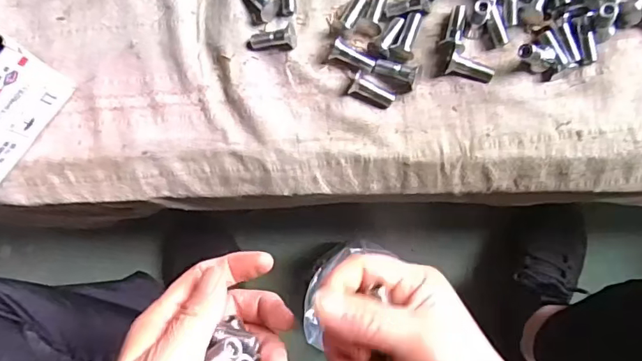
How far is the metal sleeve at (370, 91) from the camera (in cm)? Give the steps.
Edge pixels: (349, 78), (395, 97)
True size ≈ 3.8 cm
Apparent size = √((395 − 349)² + (97 − 78)²) = 50 px
Focal length ≈ 490 px
Distance from the camera = focal length × true size / apparent size = 490 × 3.8 / 50 = 37.2 cm
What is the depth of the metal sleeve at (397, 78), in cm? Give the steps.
Edge pixels: (371, 71), (415, 81)
True size ≈ 3.4 cm
Apparent size = √((415 − 371)² + (81 − 71)²) = 45 px
Distance from the camera = focal length × true size / apparent size = 490 × 3.4 / 45 = 37.0 cm
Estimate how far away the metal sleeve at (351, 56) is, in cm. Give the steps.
Edge pixels: (331, 47), (375, 64)
True size ≈ 3.7 cm
Apparent size = √((375 − 331)² + (64 − 47)²) = 47 px
Distance from the camera = focal length × true size / apparent size = 490 × 3.7 / 47 = 38.6 cm
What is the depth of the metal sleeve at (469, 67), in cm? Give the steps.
Edge pixels: (447, 62), (493, 76)
True size ≈ 3.6 cm
Apparent size = √((493 − 447)² + (76 − 62)²) = 48 px
Distance from the camera = focal length × true size / apparent size = 490 × 3.6 / 48 = 36.8 cm
